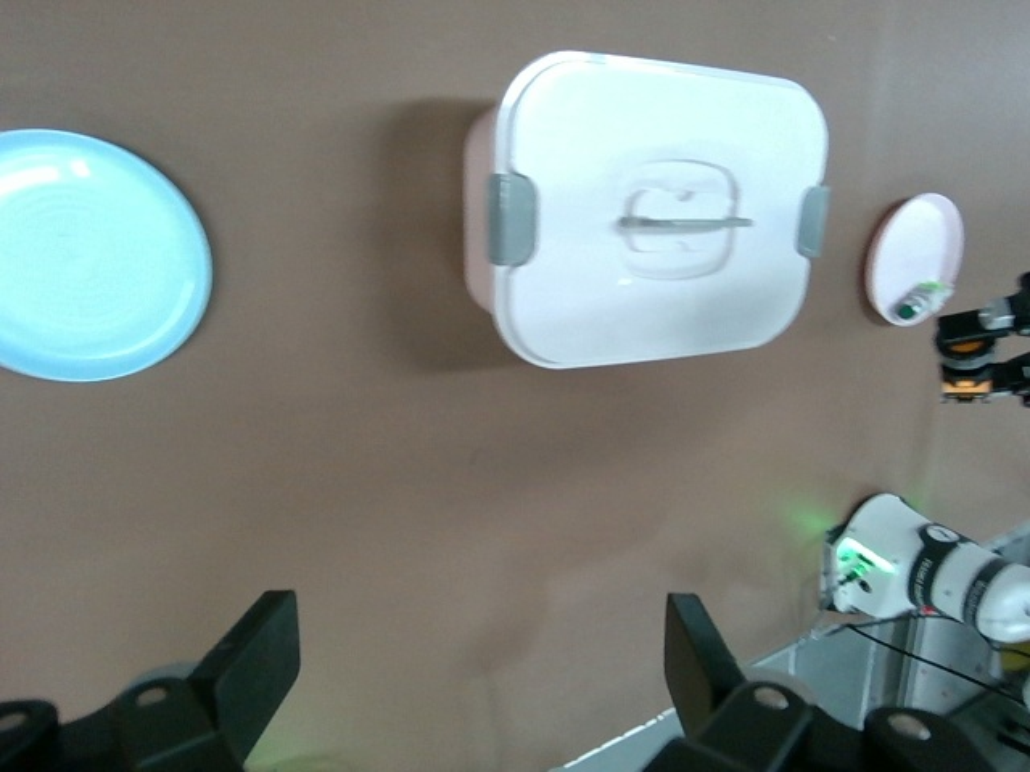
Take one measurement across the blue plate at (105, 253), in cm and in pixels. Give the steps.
Physical span: about 17.8 cm
Edge pixels: (106, 143), (106, 378)
Apparent span = 378 - 143 = 235 px
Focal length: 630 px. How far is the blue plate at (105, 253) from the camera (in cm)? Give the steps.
Distance = focal length * physical span / apparent span = 630 * 17.8 / 235 = 47.7 cm
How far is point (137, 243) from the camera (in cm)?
48.6
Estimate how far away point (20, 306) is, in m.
0.47
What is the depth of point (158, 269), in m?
0.50
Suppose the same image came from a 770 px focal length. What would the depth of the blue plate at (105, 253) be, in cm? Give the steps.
Distance = focal length * physical span / apparent span = 770 * 17.8 / 235 = 58.3 cm
